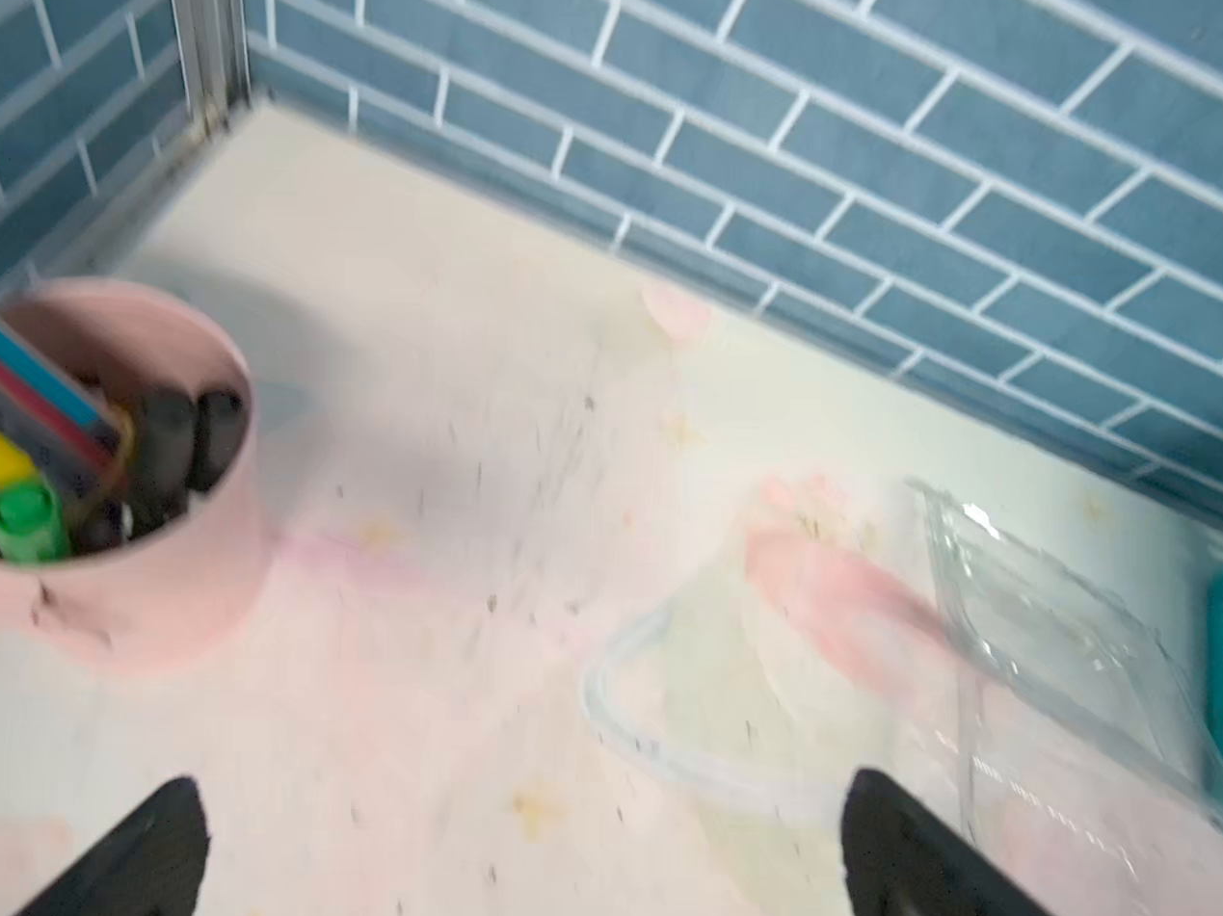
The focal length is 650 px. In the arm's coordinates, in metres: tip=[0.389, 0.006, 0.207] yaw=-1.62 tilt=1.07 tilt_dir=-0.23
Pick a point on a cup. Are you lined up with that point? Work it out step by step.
Cup: pixel (178, 599)
Where the gripper would land, going straight down: (369, 831)
Error right in the image ≈ -0.080 m
Error up in the image ≈ 0.064 m
Image right, in the arm's axes = (cos(yaw), sin(yaw)) = (cos(-1.62), sin(-1.62)) = (-0.049, -0.999)
Image up, in the arm's axes = (-sin(yaw), cos(yaw)) = (0.999, -0.049)
Move = error right × image right + error up × image up = -0.080 × (-0.049, -0.999) + 0.064 × (0.999, -0.049) = (0.068, 0.077) m
Target = tip + move = (0.389, 0.006) + (0.068, 0.077) = (0.457, 0.083) m
Distance to move = √(0.068² + 0.077²) = 0.103 m
Lined up (within 0.02 m)? 0.103 ≥ 0.02, so no
